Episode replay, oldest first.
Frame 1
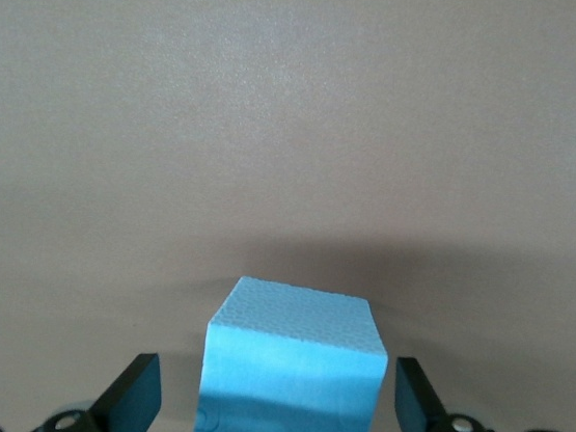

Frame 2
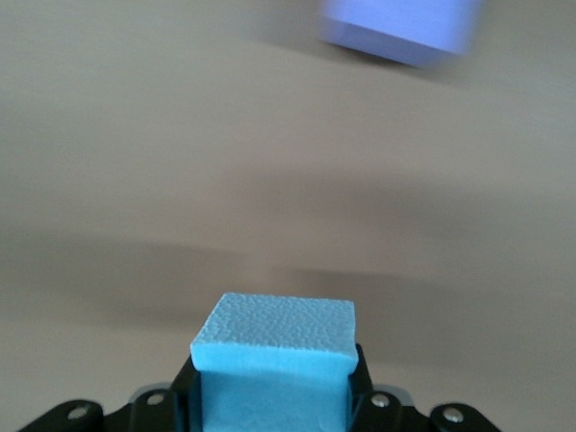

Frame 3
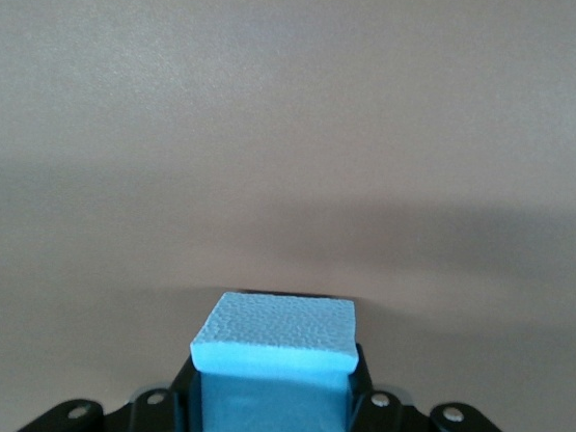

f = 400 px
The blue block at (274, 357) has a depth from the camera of 6 in.
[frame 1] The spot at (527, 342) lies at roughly 7 in from the camera.
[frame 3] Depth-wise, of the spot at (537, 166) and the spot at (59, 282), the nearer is the spot at (537, 166).
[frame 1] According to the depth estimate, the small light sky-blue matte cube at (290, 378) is 5 in from the camera.
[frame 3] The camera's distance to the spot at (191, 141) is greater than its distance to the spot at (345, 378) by 2 in.
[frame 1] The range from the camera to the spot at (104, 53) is 7 in.
